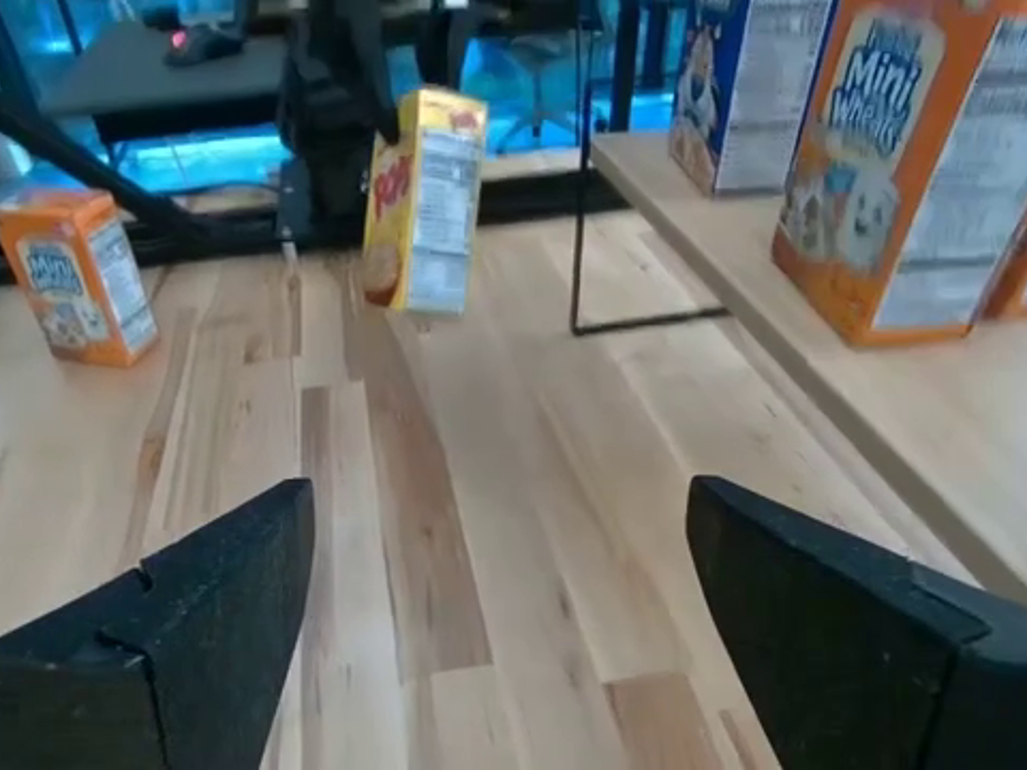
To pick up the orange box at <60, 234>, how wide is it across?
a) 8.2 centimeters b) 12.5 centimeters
a
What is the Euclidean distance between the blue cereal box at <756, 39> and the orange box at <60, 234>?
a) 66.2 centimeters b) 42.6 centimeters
b
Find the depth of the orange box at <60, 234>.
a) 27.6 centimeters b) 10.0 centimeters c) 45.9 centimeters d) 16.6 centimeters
c
